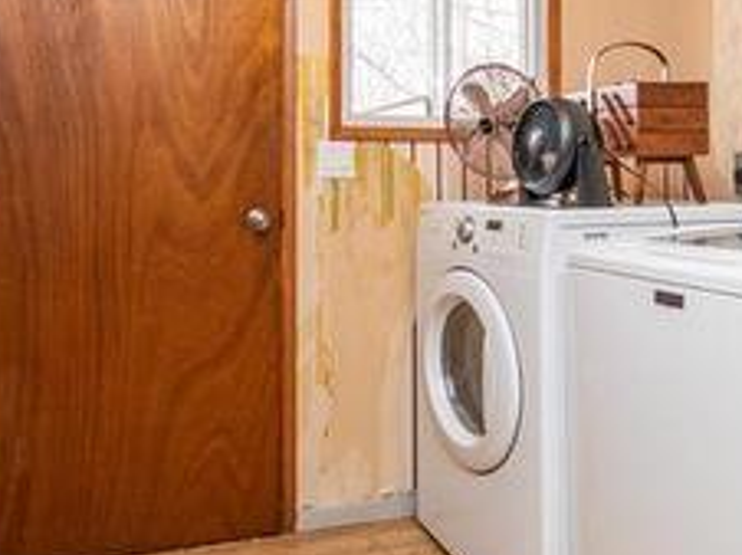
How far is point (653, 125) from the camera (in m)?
2.211
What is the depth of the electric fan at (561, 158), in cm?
200.2
